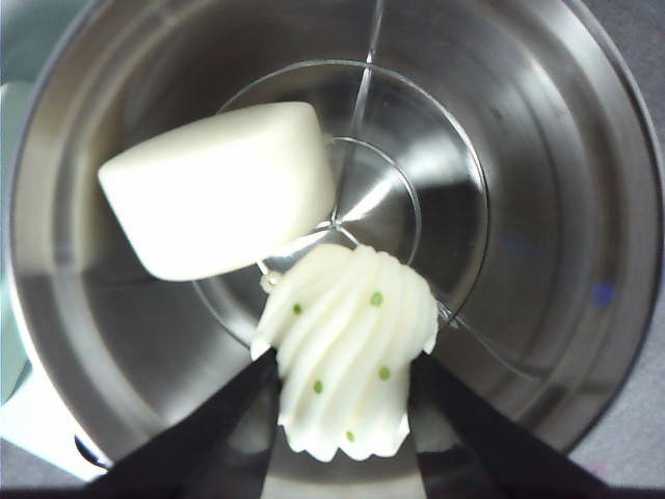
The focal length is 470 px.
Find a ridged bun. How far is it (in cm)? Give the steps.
Position in the image: (348, 355)
Opposite edges: (310, 456), (371, 247)
Span in the image = sqrt((371 - 310)**2 + (456 - 247)**2) = 218 px
True span ~ 5.0 cm
Depth = focal length * true span / span in the image = 470 * 5.0 / 218 = 10.8 cm
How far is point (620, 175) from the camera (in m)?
0.113
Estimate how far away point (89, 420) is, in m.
0.119
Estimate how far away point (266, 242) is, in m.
0.122
